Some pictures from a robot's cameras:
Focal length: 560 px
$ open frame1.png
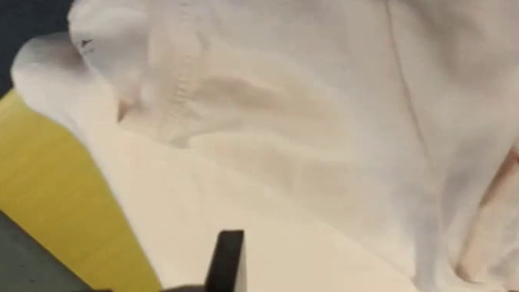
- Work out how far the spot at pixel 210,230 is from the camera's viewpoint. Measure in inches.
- Somewhere near 11.5 in.
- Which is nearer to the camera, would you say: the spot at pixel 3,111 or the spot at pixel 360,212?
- The closer one is the spot at pixel 360,212.
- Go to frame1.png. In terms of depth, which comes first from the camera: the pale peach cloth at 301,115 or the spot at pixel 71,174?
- I'd say the pale peach cloth at 301,115.
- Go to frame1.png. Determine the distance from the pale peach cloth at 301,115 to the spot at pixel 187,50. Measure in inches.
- It's about 2.2 in.
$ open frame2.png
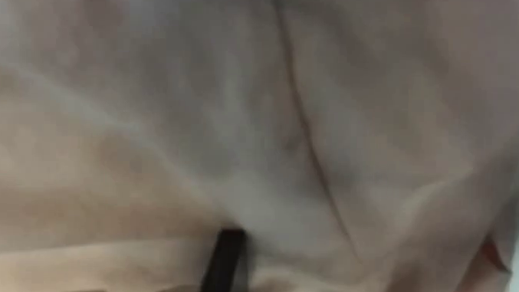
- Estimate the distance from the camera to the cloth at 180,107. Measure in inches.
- The cloth at 180,107 sits about 5.5 in away.
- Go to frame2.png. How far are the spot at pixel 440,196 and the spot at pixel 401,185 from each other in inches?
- My estimate is 0.5 in.
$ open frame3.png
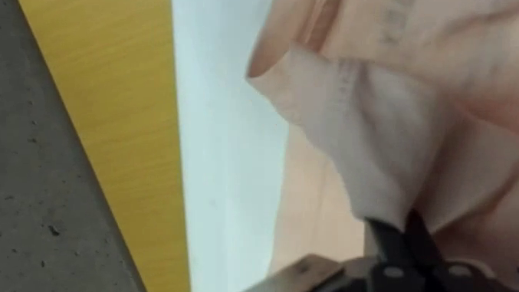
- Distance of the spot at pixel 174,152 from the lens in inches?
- 17.7 in.
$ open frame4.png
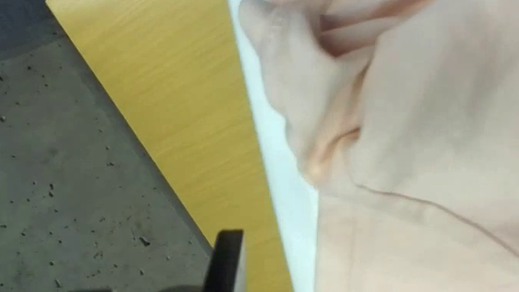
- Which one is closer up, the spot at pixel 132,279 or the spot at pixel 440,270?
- The spot at pixel 440,270 is closer to the camera.
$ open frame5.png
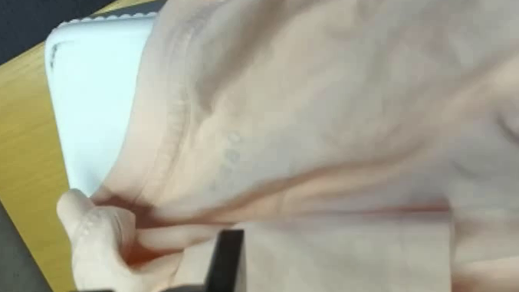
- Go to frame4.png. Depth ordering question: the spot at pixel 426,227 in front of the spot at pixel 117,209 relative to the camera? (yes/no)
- Yes.
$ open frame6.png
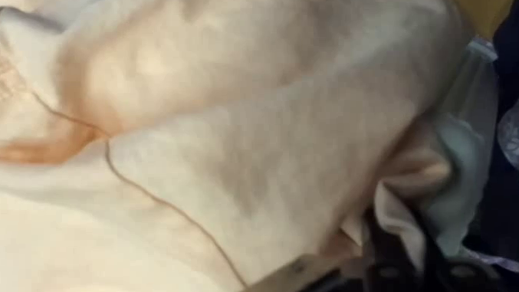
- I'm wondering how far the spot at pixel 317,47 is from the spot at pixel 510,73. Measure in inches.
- approx 5.4 in
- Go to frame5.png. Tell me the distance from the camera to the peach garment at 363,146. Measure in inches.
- Roughly 8.3 in from the viewpoint.
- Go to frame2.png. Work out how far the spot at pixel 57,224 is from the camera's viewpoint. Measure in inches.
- 5.8 in or so.
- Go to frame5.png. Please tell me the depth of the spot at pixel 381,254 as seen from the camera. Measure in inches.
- Somewhere near 8.3 in.
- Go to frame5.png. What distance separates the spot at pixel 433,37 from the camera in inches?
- 7.7 in or so.
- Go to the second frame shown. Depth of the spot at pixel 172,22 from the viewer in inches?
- Somewhere near 5.2 in.
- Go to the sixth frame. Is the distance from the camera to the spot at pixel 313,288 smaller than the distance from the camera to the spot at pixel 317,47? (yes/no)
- Yes.
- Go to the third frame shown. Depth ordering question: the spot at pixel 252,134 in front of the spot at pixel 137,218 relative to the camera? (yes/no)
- Yes.
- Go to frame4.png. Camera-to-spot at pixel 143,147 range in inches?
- I'd estimate 20.4 in.
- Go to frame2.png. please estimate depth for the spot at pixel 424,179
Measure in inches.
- Close to 5.8 in.
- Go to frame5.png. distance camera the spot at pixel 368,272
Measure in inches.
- Roughly 8.3 in.
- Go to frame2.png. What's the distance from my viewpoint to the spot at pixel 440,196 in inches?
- The spot at pixel 440,196 sits about 5.9 in away.
